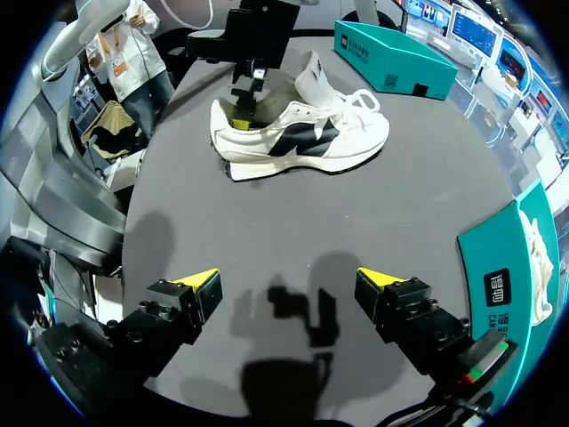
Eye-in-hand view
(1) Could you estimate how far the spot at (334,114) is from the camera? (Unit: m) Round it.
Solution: Looks like 0.22 m.
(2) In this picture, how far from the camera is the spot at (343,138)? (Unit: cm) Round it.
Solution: Estimated at 26 cm.
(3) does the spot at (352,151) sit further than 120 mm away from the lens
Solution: Yes
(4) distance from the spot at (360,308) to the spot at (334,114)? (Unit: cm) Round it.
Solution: It's about 25 cm.
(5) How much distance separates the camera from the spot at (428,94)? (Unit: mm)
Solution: That's 382 mm.
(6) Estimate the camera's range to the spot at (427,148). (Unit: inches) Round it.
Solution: Somewhere near 12 in.
